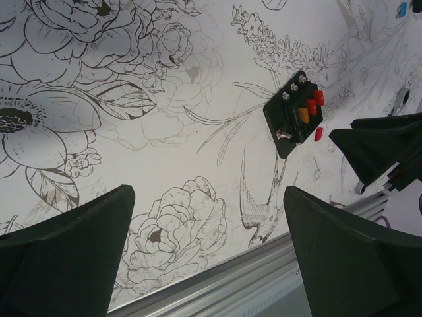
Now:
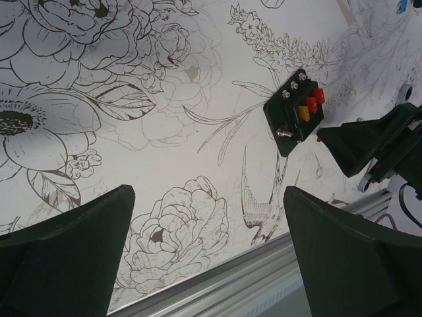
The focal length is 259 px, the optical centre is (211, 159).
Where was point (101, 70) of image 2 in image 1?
[103, 68]
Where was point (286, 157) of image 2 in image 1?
[285, 159]
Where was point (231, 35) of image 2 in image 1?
[232, 36]
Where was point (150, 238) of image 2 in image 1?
[148, 238]
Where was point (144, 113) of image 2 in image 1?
[144, 112]
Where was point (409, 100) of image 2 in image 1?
[407, 104]
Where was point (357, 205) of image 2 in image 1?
[353, 207]
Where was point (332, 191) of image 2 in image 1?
[329, 193]
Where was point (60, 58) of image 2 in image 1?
[61, 56]
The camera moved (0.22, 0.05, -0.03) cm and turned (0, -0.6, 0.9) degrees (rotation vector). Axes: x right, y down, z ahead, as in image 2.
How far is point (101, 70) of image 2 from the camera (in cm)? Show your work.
In image 1: (103, 68)
Lens distortion: small
With the camera's turn undone = (103, 68) rotated by (0, 0.6, -0.9) degrees = (105, 70)
Shift in x = 105 - 101 = 4 px, too small to triangulate
Depth ≈ 17.0 cm
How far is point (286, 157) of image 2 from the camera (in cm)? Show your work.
In image 1: (285, 159)
Lens distortion: small
With the camera's turn undone = (285, 159) rotated by (0, 0.6, -0.9) degrees = (288, 158)
Shift in x = 288 - 286 = 2 px, too small to triangulate
Depth ≈ 34.0 cm
